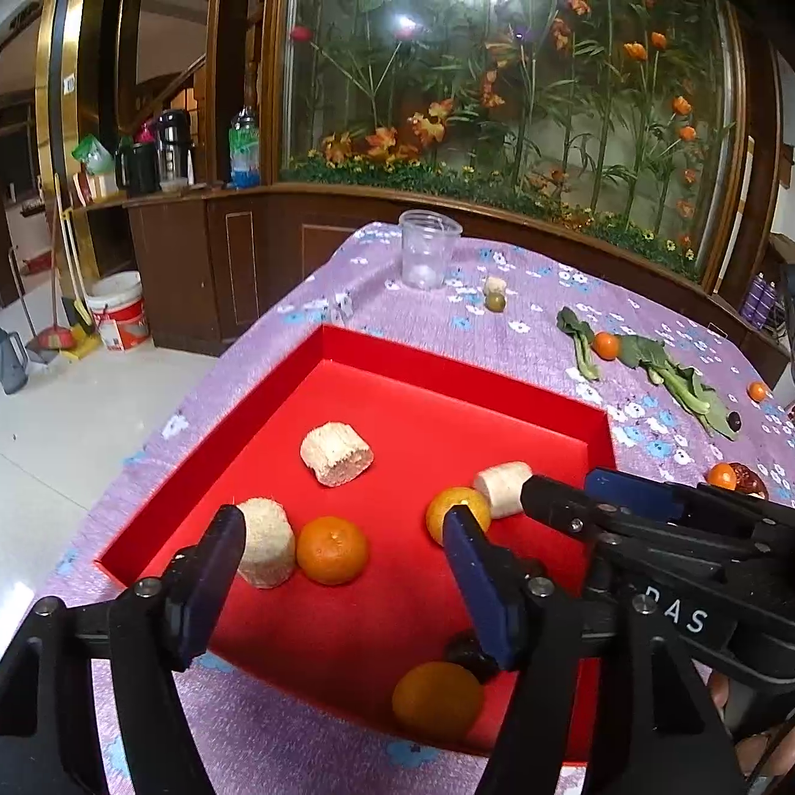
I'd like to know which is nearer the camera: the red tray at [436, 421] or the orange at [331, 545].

It looks like the orange is nearer.

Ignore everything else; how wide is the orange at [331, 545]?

Something like 3.3 cm.

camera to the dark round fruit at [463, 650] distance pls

Approximately 12.7 cm.

